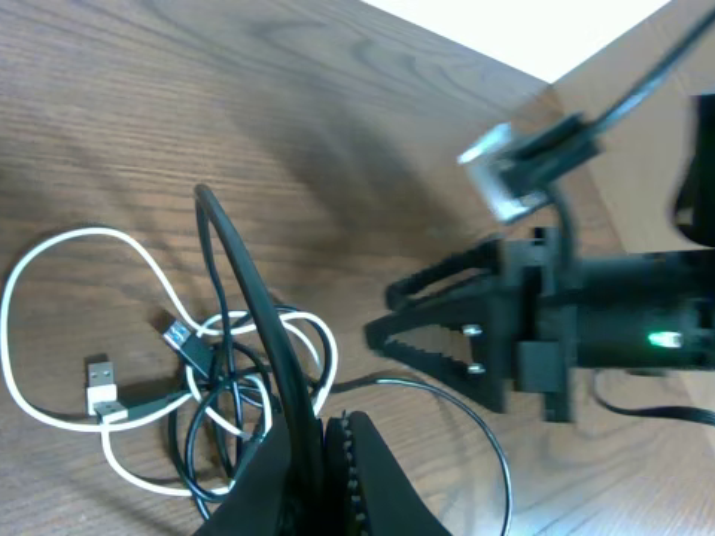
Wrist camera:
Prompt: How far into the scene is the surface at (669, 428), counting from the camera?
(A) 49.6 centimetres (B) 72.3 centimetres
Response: B

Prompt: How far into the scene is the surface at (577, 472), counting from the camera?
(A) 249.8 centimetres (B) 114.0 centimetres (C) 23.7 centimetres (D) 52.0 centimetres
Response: D

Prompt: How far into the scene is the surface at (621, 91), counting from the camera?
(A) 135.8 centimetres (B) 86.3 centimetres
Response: B

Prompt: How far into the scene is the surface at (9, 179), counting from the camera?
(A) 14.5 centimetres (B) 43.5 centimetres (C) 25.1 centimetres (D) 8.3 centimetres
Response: C

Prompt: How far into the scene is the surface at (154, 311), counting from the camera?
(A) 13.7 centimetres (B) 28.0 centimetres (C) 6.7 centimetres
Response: B

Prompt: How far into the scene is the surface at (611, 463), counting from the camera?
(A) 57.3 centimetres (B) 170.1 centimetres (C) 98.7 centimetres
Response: A

